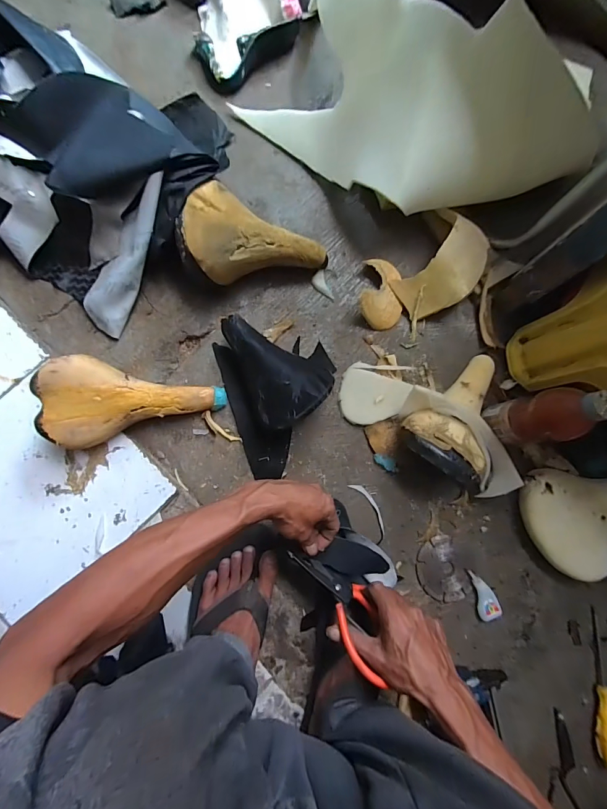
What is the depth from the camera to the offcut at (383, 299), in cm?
61.6
